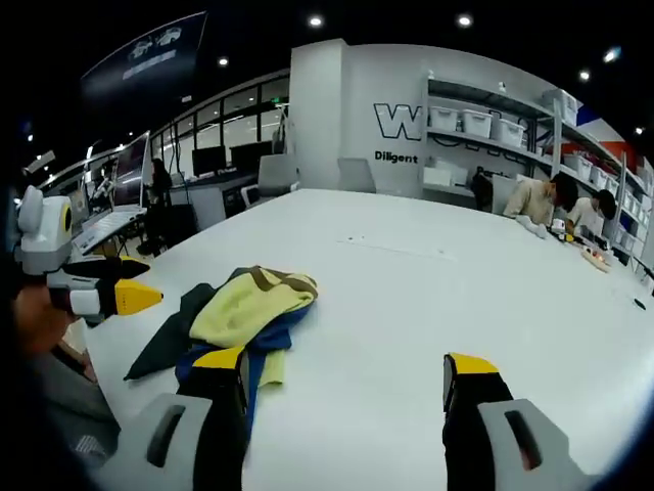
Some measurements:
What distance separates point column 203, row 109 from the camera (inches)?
121.0 in
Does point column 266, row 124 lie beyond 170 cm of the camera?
yep
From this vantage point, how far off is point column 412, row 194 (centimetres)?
245.3 cm
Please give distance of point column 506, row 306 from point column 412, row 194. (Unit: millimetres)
2391 mm
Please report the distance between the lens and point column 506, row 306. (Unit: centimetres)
29.3 cm
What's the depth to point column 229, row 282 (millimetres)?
274 mm
